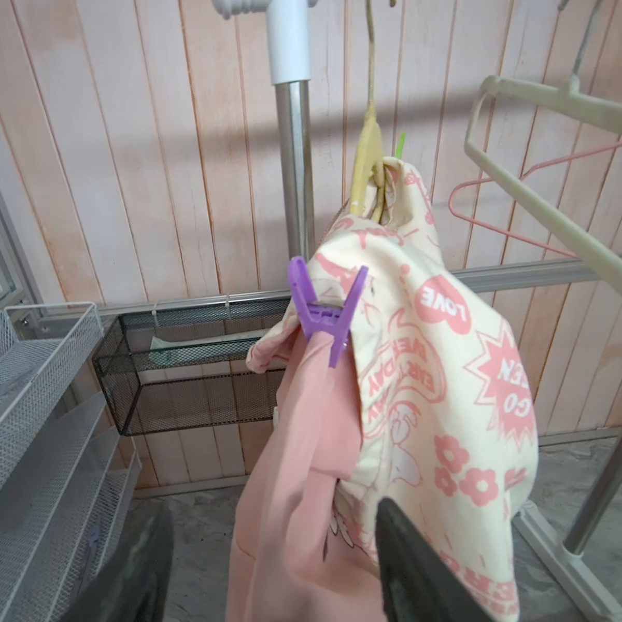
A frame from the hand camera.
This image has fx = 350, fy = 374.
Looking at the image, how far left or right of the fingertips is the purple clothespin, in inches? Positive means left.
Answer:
-0.8
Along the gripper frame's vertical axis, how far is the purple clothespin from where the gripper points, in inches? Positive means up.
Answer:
1.1
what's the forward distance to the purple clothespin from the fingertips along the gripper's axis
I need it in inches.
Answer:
2.3
